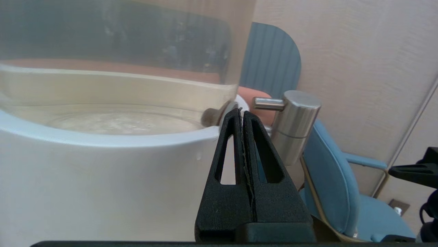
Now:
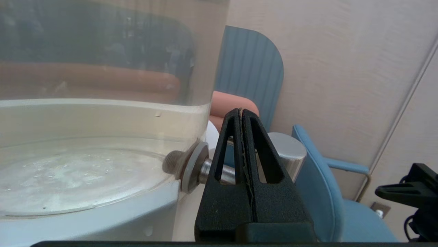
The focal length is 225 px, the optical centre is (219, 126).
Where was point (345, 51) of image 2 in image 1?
[365, 44]
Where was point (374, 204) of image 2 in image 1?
[392, 201]
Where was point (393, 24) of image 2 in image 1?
[416, 16]
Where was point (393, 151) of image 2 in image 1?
[413, 147]
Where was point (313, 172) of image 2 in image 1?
[329, 161]
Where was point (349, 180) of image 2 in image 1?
[366, 176]
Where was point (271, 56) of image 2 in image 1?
[289, 50]
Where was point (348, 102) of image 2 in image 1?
[367, 96]
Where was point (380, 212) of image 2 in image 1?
[399, 209]
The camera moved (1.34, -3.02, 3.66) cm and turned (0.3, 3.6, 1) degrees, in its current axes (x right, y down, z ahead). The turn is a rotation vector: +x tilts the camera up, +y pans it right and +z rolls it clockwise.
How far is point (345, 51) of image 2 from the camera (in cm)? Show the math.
Same point in image 1: (365, 44)
Lens distortion: small
Corrected for the turn = (365, 44) rotated by (-0.3, -3.6, -1) degrees = (344, 46)
Disparity in y = 46 - 51 = -5 px, too small to triangulate
Estimated depth ≈ 90.0 cm
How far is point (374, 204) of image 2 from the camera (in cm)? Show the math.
Same point in image 1: (392, 201)
Lens distortion: small
Corrected for the turn = (392, 201) rotated by (-0.3, -3.6, -1) degrees = (372, 196)
Disparity in y = 196 - 204 = -8 px, too small to triangulate
Estimated depth ≈ 116.5 cm
